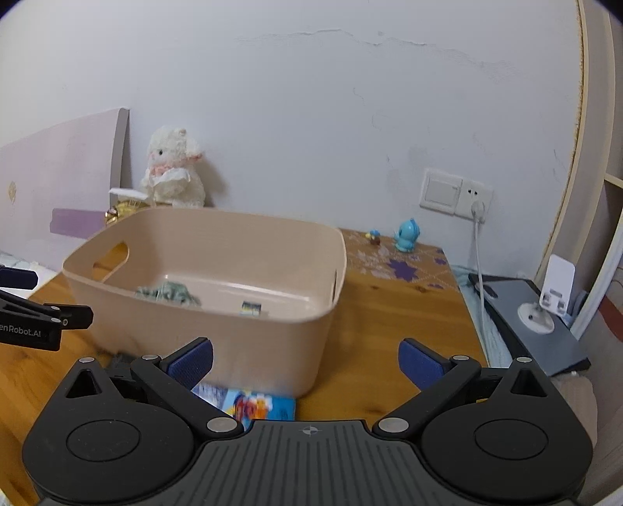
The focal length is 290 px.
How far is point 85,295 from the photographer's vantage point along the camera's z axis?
21.6 centimetres

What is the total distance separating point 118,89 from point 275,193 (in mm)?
585

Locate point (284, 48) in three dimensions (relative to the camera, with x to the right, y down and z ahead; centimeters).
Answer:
(-5.8, -49.2, 49.4)

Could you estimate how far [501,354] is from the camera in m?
0.436

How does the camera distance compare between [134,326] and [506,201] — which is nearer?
[134,326]

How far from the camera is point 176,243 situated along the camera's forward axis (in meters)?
0.404

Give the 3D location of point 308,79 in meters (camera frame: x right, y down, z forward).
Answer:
(-0.005, -0.417, 0.527)

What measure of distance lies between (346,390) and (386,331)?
0.119 meters

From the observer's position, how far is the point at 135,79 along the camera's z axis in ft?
1.820

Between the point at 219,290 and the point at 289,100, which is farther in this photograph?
the point at 289,100

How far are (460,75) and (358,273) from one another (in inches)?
19.34

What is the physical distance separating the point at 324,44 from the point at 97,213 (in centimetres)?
73.9

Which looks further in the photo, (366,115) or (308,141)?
(308,141)

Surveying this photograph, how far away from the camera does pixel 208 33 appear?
0.485 meters

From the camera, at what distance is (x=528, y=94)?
0.429m

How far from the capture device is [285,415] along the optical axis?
0.236 m

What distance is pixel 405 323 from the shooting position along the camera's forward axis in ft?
1.313

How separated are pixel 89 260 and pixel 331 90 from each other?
550 mm

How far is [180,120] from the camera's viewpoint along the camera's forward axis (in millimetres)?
608

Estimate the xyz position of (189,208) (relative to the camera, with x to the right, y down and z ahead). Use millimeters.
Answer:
(-171, -91, 378)

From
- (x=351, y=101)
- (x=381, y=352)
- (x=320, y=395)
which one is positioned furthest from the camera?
(x=351, y=101)

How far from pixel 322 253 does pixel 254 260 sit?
0.098 meters

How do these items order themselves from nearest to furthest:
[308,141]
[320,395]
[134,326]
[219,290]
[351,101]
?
[134,326] < [320,395] < [219,290] < [351,101] < [308,141]
